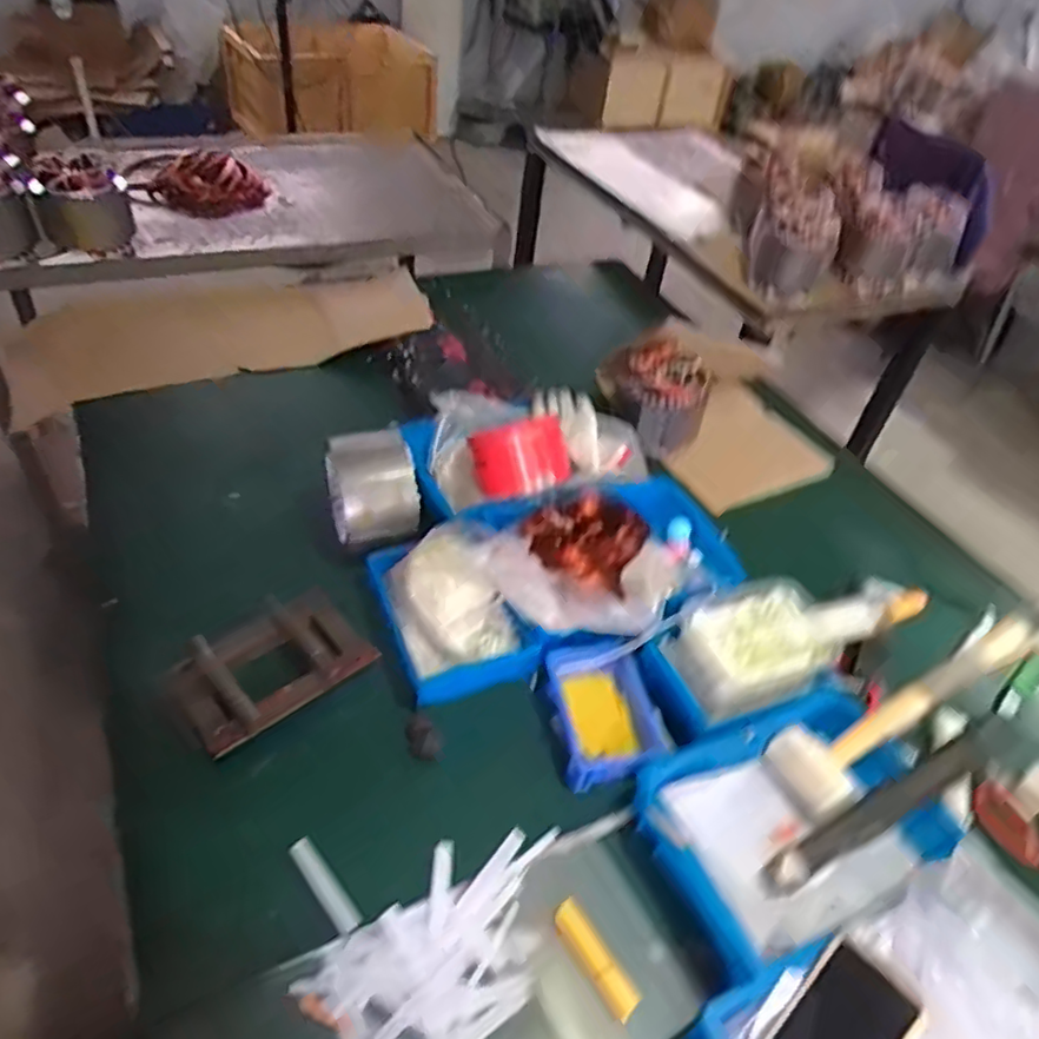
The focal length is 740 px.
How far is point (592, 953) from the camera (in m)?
0.654
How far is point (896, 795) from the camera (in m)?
0.709
